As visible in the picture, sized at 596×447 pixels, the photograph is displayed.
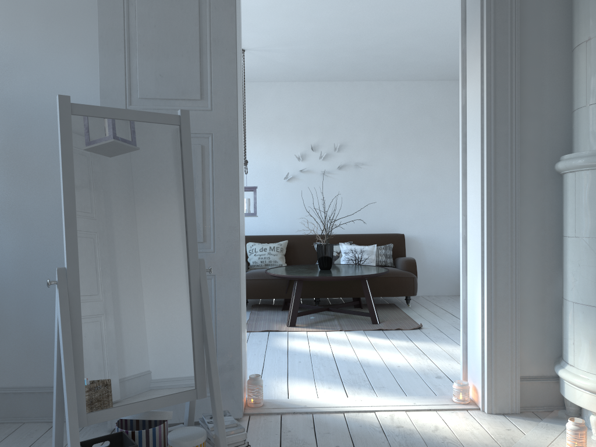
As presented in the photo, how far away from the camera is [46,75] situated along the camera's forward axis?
2.69 m

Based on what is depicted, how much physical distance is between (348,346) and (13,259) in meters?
2.56

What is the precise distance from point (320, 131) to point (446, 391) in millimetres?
4297

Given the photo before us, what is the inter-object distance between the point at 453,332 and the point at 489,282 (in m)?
2.10

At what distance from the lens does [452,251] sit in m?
6.78

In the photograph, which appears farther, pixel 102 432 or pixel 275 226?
pixel 275 226

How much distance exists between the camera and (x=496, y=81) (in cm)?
269

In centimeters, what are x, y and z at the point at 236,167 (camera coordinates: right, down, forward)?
(-32, -33, 264)

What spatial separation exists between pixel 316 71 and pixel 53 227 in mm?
4263

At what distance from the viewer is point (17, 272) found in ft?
8.93

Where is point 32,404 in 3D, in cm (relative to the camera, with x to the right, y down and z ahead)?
(-140, 91, 273)

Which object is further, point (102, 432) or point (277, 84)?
point (277, 84)

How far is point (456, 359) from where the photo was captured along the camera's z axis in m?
3.80

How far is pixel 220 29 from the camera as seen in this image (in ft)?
8.54

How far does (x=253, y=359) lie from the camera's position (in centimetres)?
386

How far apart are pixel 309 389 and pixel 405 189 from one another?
161 inches

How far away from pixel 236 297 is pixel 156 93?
3.60ft

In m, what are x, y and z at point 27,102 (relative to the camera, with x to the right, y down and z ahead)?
(-1.41, -0.68, 2.70)

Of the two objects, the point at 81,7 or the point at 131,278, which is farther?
the point at 81,7

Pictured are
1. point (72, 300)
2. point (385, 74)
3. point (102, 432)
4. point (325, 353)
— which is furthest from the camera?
point (385, 74)

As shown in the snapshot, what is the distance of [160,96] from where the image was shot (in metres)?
2.56

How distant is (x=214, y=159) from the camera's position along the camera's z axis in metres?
2.62

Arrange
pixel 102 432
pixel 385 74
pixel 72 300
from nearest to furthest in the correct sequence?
pixel 72 300 < pixel 102 432 < pixel 385 74
